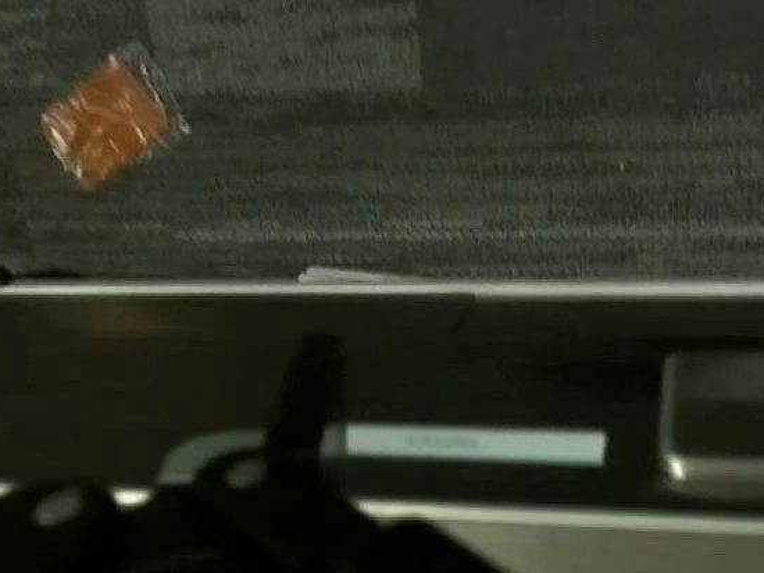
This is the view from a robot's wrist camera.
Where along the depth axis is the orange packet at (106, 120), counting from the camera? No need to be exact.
122 cm or so.

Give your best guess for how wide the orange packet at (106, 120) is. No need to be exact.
I'd estimate 12 cm.

